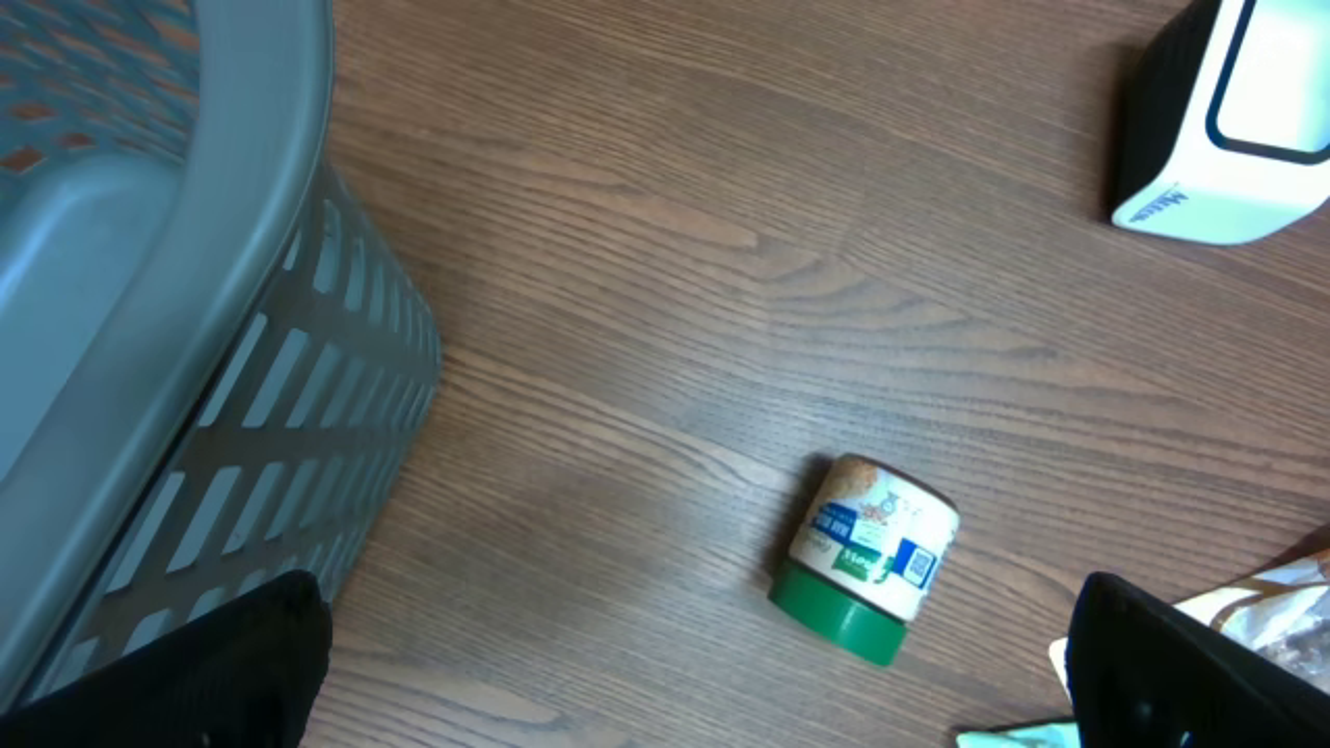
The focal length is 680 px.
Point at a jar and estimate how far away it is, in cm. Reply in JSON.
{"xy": [857, 574], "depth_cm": 30.6}
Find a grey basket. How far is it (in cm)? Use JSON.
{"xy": [219, 339], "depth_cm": 9.9}
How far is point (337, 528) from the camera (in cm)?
26.7
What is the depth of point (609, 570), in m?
0.364
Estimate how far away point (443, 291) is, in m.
0.376
